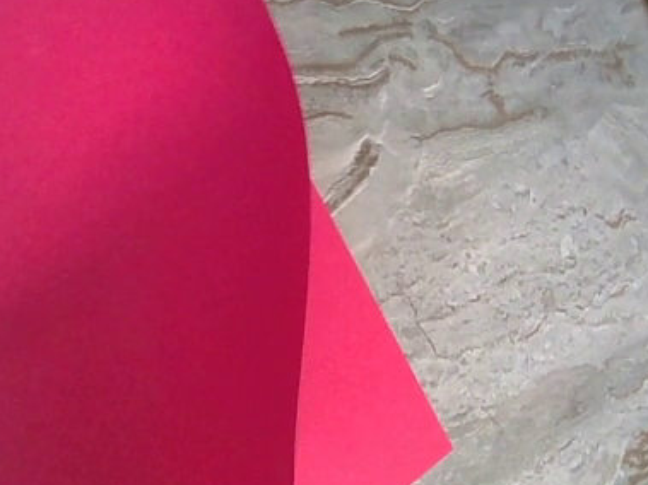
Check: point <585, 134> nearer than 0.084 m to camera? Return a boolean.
False
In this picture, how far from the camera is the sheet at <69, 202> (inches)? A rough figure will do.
5
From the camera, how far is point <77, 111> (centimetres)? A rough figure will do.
14
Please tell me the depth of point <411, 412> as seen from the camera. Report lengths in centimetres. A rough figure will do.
16
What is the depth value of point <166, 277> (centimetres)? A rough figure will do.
14
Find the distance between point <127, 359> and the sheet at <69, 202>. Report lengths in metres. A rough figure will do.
0.03
